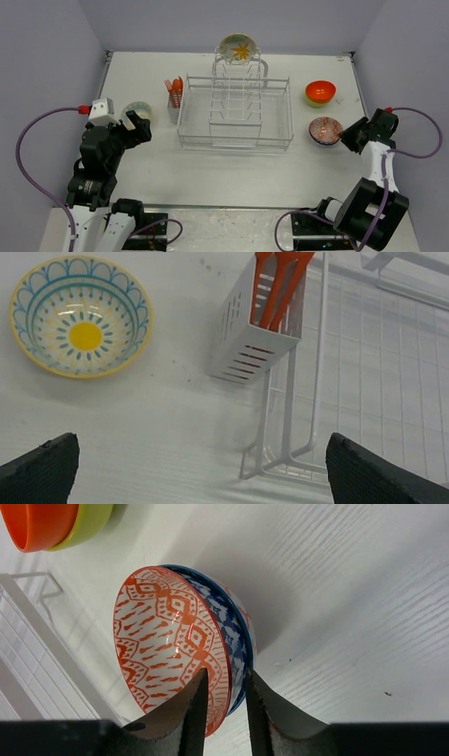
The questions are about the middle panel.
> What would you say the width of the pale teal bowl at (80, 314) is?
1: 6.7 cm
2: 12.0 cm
2
